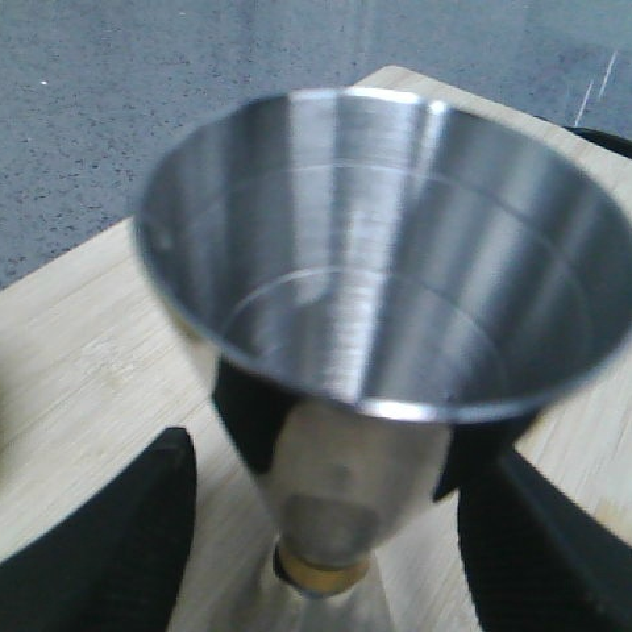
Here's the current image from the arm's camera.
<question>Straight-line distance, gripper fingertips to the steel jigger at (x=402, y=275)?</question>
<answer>About 0.044 metres</answer>
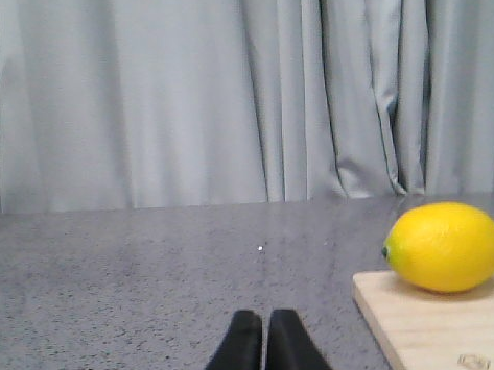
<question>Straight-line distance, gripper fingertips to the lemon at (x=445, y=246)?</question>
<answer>About 0.274 metres</answer>
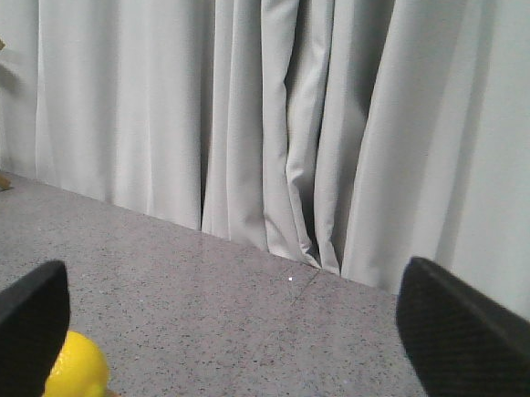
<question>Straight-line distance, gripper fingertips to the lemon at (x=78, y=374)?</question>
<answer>About 0.252 metres</answer>
